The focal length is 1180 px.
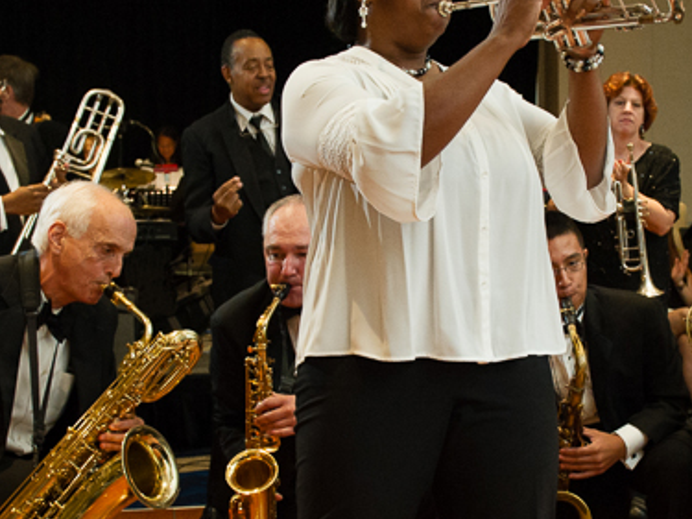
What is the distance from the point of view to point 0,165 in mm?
4079

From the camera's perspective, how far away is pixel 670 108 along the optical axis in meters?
8.87

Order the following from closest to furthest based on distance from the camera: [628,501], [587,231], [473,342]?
[473,342]
[628,501]
[587,231]

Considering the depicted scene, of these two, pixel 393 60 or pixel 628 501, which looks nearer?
pixel 393 60

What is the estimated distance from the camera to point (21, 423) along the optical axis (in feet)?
8.55

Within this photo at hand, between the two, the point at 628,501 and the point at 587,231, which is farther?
the point at 587,231

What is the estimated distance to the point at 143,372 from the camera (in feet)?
8.37

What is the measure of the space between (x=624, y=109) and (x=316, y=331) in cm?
263

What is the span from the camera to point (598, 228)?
431 cm

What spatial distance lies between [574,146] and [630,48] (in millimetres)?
7183

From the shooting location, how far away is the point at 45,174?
4.64 meters

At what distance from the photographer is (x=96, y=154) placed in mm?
4261

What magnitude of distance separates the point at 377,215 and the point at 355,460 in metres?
0.38

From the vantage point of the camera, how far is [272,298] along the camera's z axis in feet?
10.5

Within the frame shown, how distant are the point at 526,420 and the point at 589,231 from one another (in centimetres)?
257

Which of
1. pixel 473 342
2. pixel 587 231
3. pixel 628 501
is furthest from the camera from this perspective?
pixel 587 231

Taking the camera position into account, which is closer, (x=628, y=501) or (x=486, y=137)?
(x=486, y=137)

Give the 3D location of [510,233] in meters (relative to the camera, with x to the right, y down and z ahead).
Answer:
(0.26, -0.04, 1.83)

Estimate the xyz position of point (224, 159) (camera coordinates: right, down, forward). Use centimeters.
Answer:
(-42, -35, 423)

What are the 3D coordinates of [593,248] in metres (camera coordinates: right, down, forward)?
(0.92, -0.04, 4.30)

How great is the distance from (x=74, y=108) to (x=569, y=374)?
729 centimetres

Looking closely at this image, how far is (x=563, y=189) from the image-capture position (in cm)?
194

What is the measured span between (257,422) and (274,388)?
0.60ft
